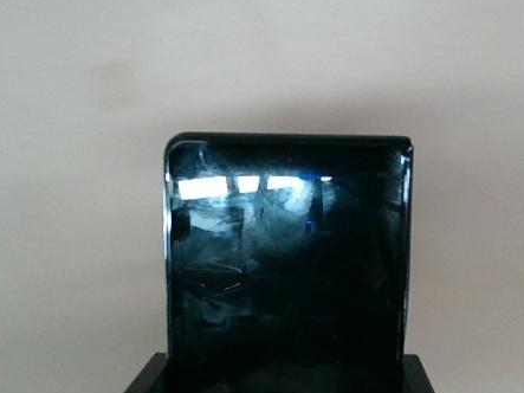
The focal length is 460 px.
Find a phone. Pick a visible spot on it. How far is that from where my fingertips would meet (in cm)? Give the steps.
Where the fingertips would meet: at (286, 371), depth ≈ 16.4 cm
Phone: at (289, 227), depth ≈ 12.9 cm
Forward = object depth - fingertip depth = 12.9 - 16.4 = -3.5 cm
Right of the fingertips ≈ 0.3 cm
Down from the fingertips ≈ -5.4 cm
Distance = sqrt(forward^2 + right^2 + down^2) = sqrt((-3.5)^2 + 0.3^2 + (-5.4)^2) = 6.4 cm
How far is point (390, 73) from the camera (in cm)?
28.6
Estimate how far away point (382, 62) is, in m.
0.28
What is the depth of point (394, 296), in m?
0.13
